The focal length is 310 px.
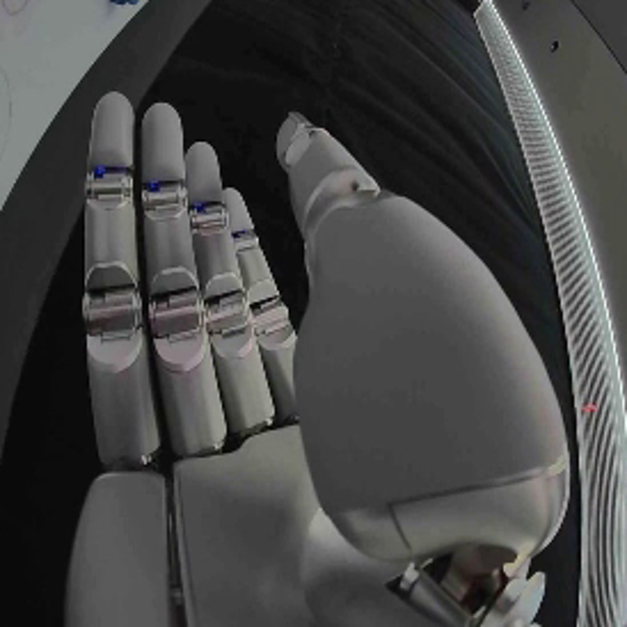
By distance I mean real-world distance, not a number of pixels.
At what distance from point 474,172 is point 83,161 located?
4.052 feet

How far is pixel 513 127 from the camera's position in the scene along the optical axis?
4.901ft

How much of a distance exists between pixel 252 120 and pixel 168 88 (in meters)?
0.198

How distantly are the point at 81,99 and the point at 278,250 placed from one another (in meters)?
0.415

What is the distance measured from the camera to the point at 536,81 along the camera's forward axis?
137.0cm

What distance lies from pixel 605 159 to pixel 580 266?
0.448 m

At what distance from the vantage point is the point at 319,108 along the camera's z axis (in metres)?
0.728

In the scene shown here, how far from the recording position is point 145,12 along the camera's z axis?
215 mm

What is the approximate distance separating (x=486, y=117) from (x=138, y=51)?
162.7 cm

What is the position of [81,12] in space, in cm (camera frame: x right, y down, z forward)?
(-15.8, -14.7, 12.7)

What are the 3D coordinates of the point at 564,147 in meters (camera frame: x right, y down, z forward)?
(1.339, -0.649, 1.195)

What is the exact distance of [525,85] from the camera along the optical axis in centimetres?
144.2

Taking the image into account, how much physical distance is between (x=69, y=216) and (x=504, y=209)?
1.382 metres

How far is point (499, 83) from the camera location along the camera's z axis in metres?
1.652

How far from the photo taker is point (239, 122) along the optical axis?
603 millimetres

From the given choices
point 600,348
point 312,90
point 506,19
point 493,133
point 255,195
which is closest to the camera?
point 255,195

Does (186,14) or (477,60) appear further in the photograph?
(477,60)

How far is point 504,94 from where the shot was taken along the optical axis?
1.607 metres

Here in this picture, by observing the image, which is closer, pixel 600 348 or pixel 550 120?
pixel 600 348

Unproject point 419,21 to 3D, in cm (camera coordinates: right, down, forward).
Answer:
(57.8, -124.8, 128.3)

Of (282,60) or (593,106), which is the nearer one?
(282,60)

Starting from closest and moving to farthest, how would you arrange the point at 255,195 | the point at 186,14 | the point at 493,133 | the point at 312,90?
the point at 186,14 → the point at 255,195 → the point at 312,90 → the point at 493,133

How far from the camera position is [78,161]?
0.217m
